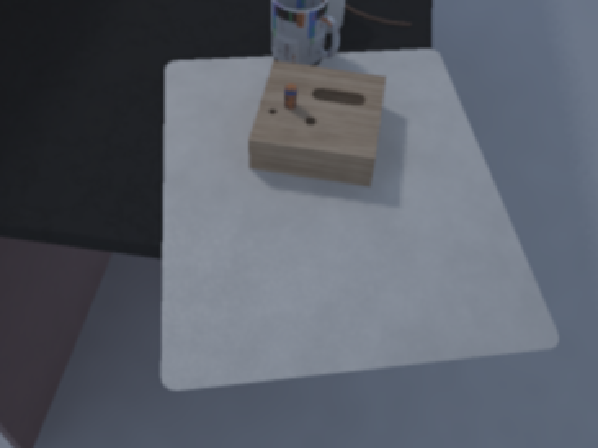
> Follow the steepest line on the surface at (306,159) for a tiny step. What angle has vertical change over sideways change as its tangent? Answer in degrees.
90
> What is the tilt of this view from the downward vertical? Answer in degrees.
37
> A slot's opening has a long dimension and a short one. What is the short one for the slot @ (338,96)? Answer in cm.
2.5
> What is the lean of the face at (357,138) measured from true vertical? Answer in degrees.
90
